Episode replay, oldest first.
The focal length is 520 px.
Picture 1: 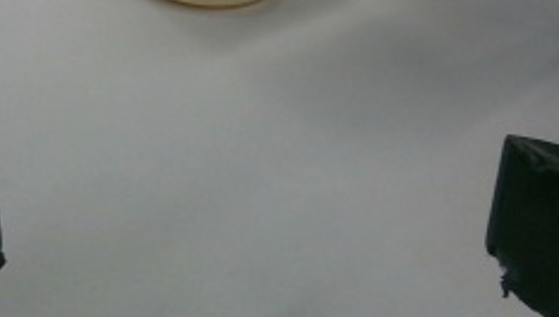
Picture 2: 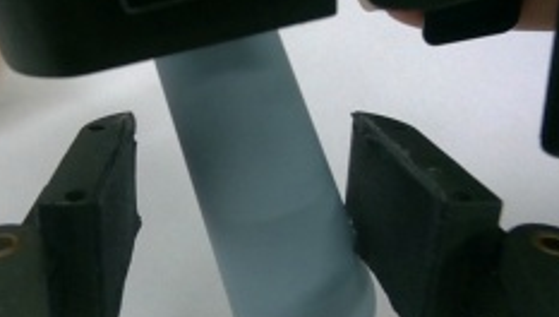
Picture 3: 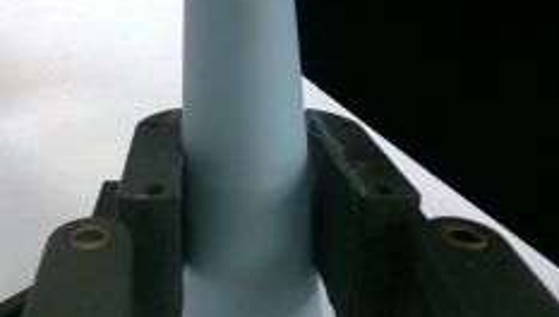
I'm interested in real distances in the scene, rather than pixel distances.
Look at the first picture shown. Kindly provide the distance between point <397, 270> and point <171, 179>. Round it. approx 9 cm
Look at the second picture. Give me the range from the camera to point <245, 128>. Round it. Looks like 9 cm.
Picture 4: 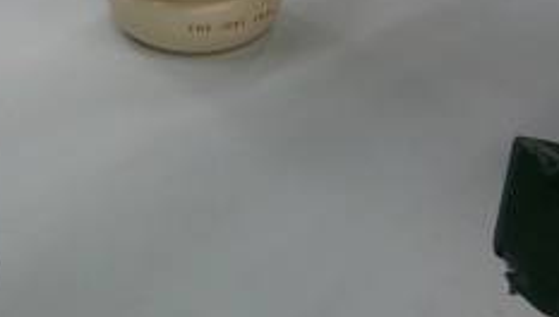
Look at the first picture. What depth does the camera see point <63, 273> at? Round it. About 16 cm.
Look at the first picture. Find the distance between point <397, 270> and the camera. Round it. About 19 cm from the camera.
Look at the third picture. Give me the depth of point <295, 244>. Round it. About 9 cm from the camera.
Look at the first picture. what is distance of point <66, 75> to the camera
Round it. Looks like 23 cm.
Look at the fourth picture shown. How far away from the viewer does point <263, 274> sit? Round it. Roughly 19 cm from the viewpoint.
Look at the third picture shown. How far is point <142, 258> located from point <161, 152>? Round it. Roughly 2 cm.
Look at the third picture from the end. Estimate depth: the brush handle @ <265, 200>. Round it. I'd say 9 cm.
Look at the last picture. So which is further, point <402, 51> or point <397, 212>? Point <402, 51> lies farther out.
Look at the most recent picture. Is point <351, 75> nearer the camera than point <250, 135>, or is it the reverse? Looks like point <250, 135>.
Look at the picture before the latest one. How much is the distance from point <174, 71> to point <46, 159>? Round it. Looks like 15 cm.
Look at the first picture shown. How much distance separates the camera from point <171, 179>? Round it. I'd estimate 20 cm.
